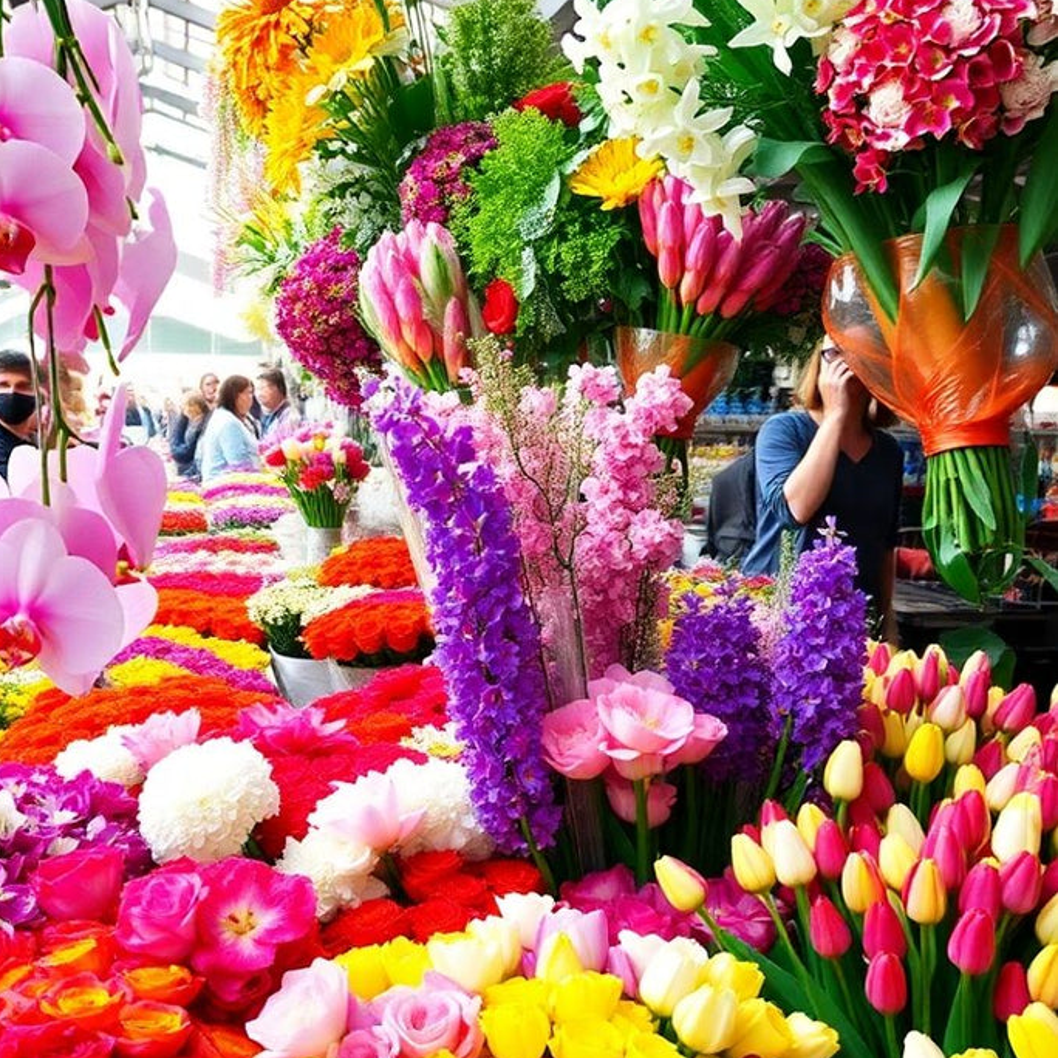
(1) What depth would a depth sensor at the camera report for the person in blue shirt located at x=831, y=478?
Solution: 4.52 meters
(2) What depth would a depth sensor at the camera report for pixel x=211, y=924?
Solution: 2.28 meters
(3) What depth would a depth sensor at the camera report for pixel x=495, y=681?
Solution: 2.47 meters
